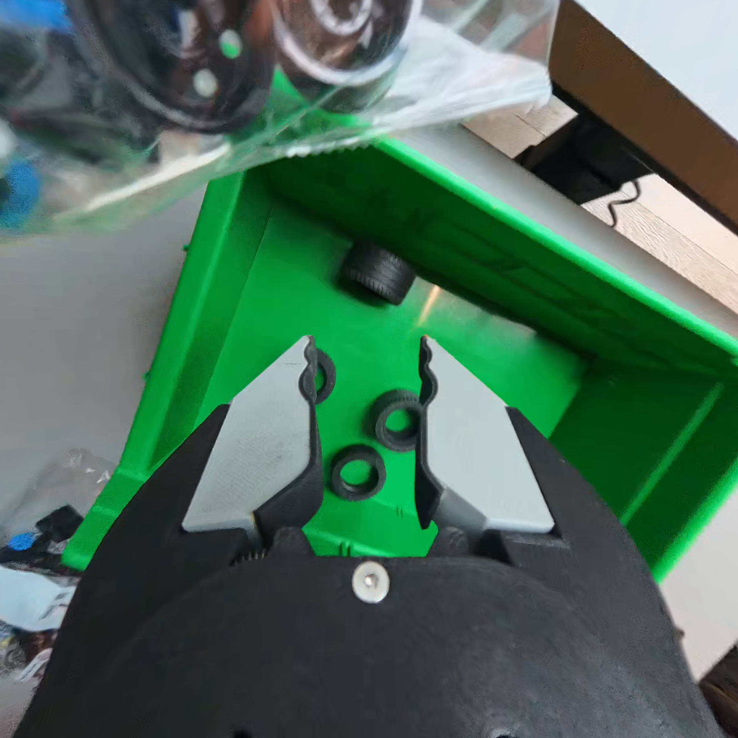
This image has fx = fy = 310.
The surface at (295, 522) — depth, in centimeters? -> 7.2 centimeters
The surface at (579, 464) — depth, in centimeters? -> 22.1 centimeters
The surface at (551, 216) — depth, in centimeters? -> 21.7 centimeters
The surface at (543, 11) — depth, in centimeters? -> 6.5 centimeters
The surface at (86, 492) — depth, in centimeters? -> 23.1 centimeters
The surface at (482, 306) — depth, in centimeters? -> 22.3 centimeters
